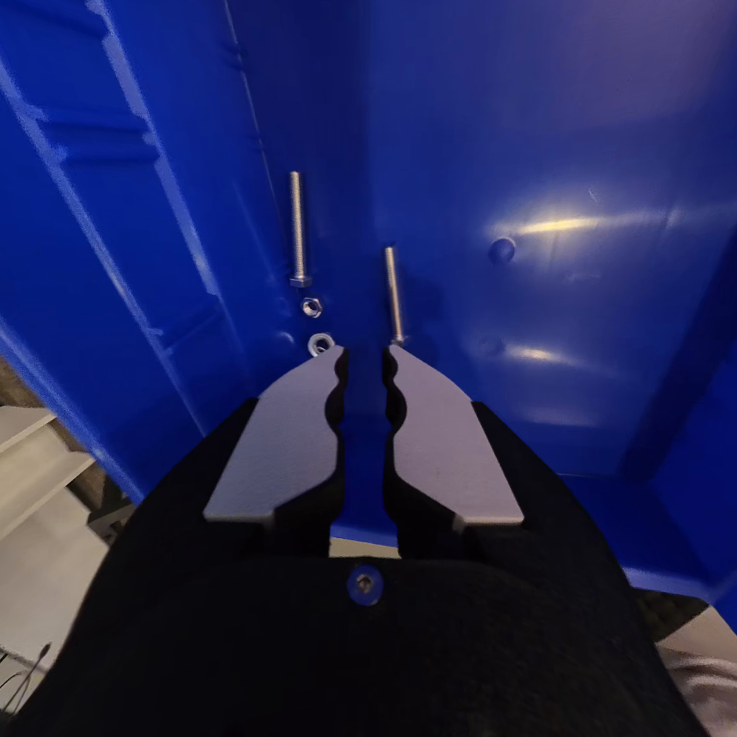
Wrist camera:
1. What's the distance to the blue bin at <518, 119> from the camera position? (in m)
0.101m
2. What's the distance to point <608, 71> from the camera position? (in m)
0.091m
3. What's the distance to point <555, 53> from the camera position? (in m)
0.091m
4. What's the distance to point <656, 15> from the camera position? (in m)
0.084m
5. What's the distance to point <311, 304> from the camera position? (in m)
0.152m
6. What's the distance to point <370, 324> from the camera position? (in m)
0.152m
